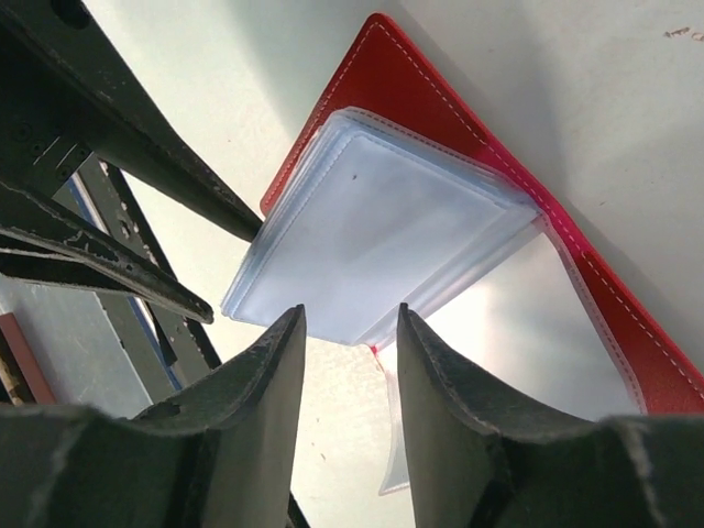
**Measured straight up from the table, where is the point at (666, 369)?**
It's 0.000 meters up.

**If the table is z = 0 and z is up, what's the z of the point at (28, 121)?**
It's 0.089 meters up.

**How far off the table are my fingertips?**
I'd estimate 0.044 meters.

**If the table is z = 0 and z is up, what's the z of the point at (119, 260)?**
Its height is 0.092 meters.

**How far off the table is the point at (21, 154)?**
Its height is 0.093 meters.

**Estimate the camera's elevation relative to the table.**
It's 0.145 meters up.

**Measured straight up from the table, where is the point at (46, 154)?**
Its height is 0.085 meters.

